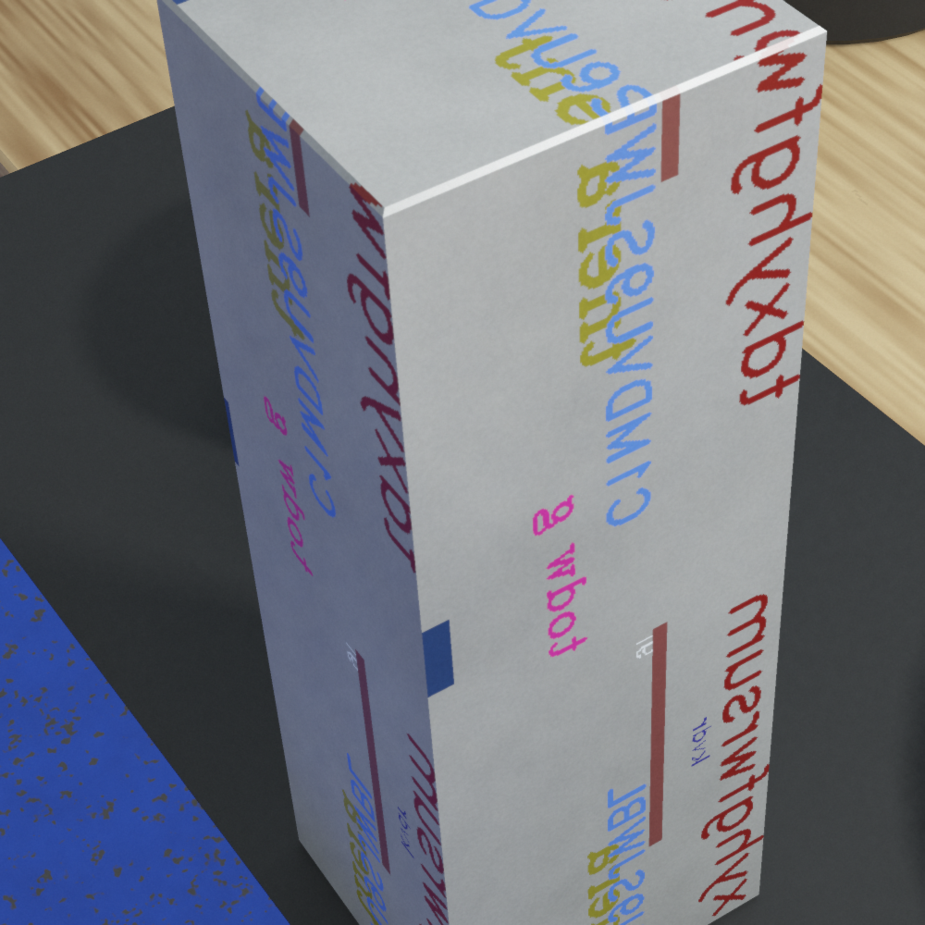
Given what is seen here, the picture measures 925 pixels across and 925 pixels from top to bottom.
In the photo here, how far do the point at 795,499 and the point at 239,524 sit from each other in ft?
0.46

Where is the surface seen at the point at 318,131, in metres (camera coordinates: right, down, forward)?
(-0.020, -0.045, 0.297)

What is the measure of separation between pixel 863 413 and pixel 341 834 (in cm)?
19.9

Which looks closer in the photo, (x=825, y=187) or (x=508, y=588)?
(x=508, y=588)

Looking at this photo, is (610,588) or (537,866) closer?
(610,588)

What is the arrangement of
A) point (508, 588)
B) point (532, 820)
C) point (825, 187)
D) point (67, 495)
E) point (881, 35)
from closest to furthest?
1. point (508, 588)
2. point (532, 820)
3. point (67, 495)
4. point (825, 187)
5. point (881, 35)

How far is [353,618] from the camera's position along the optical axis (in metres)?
0.37

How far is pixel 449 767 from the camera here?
14.45 inches

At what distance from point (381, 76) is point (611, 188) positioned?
0.04 m

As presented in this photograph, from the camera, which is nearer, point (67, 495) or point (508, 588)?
point (508, 588)

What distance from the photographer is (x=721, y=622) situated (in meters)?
0.39

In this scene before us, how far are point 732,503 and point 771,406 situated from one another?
0.02 meters

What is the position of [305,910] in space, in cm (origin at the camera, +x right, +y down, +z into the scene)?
(-3.3, 9.5, 46.2)

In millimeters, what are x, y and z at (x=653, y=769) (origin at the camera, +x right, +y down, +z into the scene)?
(35, 57, 404)

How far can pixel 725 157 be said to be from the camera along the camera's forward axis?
31.4cm

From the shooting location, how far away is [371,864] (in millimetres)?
428

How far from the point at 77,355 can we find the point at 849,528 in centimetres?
21.4

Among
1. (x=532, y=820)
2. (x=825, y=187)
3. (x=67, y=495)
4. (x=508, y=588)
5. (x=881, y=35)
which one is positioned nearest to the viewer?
(x=508, y=588)

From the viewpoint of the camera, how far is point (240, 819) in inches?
18.88

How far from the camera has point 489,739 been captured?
0.37 metres

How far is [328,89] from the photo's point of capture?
305 millimetres

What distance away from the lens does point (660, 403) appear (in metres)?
0.34

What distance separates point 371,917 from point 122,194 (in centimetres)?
27.7
